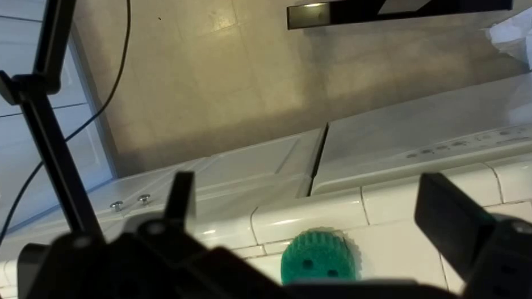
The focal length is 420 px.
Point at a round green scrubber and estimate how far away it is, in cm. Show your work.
Pixel: (318, 257)
Edges: (281, 258), (351, 254)
Size in the image = √((351 - 281)² + (258 - 254)²) = 70 px
True size ≈ 9.1 cm
Depth = focal length · true size / size in the image = 420 · 9.1 / 70 = 54.6 cm
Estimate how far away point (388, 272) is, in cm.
56.0
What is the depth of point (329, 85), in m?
1.468
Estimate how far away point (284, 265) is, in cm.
56.2
